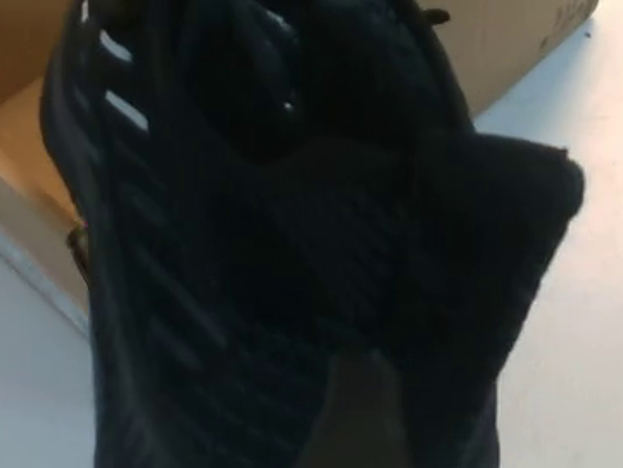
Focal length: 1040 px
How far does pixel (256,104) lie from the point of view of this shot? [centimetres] 20.7 cm
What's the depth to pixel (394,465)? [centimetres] 9.2 cm
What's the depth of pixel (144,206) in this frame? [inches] 7.9 in
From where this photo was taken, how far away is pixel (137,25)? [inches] 8.2 in
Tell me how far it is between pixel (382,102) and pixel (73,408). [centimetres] 29.5 cm
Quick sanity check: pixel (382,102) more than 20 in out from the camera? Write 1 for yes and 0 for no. 0
